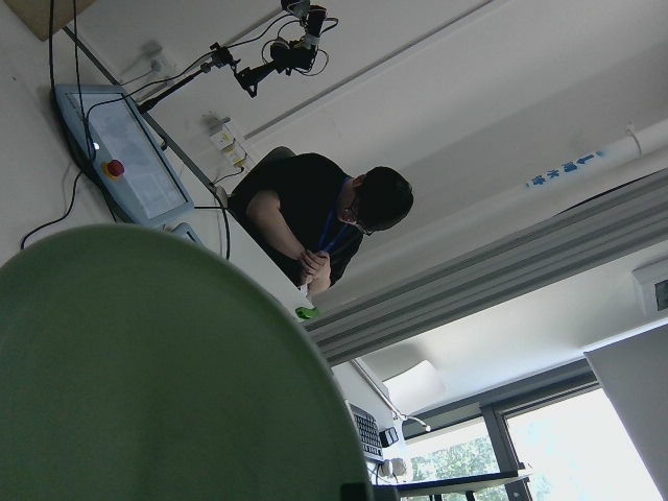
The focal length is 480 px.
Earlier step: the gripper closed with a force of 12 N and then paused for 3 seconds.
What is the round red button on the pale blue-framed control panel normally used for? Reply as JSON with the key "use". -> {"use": "stopping the machine in an emergency"}
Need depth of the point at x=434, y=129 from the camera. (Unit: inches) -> roughly 102.2 in
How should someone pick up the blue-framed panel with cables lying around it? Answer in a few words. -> Hold its edges and avoid snagging cables.
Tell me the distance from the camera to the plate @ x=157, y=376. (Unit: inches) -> roughly 7.8 in
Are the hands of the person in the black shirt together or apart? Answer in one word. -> Together
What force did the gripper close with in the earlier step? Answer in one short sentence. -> The gripper closed with a force of 12 N.
